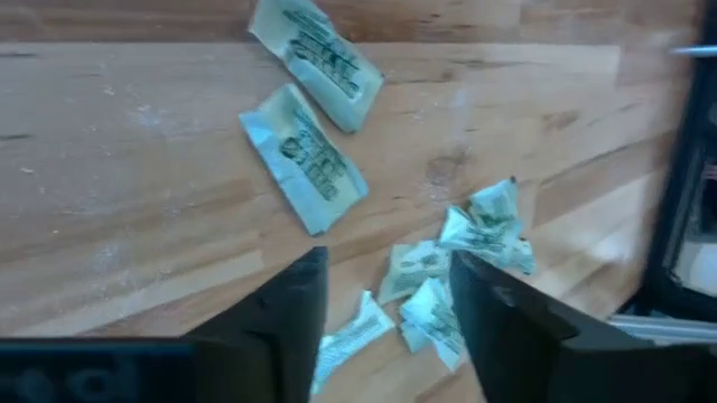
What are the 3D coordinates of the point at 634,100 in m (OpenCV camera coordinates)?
(0.251, -0.096, 0.329)

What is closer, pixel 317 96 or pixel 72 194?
pixel 72 194

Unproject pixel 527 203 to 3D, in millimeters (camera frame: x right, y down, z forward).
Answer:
(121, -1, 264)

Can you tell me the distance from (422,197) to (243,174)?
0.326 feet

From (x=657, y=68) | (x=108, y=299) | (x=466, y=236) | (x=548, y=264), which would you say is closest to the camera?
(x=108, y=299)

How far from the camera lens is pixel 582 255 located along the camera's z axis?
35.1 centimetres

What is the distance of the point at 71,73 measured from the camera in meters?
0.101

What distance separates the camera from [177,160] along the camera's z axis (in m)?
0.123

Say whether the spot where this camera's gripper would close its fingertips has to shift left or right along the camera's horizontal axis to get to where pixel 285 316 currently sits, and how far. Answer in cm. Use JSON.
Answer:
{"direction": "left", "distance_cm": 2.4}

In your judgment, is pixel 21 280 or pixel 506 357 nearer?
pixel 506 357

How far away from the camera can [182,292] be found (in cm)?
13.5

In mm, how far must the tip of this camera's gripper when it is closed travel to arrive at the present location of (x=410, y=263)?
91

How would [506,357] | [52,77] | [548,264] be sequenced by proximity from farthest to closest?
[548,264] > [52,77] > [506,357]

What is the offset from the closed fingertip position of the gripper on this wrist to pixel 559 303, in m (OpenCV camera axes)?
(0.030, 0.001, -0.037)

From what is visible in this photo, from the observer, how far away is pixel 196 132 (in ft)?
0.407

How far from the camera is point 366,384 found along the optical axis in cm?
21.3

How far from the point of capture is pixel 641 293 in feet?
1.645

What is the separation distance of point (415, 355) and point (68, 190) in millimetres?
202

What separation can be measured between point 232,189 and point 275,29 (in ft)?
0.195

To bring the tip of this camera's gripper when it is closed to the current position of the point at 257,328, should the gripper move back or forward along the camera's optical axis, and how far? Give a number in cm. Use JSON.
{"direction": "back", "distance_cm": 4.9}

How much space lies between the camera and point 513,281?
3.26 inches

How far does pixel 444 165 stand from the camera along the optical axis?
0.201 meters

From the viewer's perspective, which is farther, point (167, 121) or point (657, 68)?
point (657, 68)

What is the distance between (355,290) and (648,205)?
1.400ft

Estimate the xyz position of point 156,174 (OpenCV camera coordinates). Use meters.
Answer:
(-0.068, -0.010, 0.120)

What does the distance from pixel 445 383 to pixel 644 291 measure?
0.408 meters

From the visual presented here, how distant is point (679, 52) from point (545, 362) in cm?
45.2
